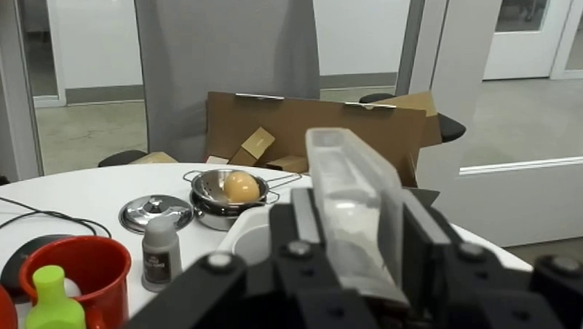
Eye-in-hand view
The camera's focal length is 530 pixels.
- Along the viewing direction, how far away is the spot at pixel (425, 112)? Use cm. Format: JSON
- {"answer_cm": 108.0}
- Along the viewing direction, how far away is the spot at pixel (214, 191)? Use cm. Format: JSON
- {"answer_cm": 69.7}
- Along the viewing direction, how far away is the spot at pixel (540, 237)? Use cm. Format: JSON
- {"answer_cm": 247.4}
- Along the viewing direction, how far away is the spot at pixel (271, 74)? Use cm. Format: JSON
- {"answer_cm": 125.2}
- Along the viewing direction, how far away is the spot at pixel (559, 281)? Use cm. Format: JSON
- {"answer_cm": 12.2}
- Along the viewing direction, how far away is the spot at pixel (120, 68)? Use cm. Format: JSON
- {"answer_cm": 287.0}
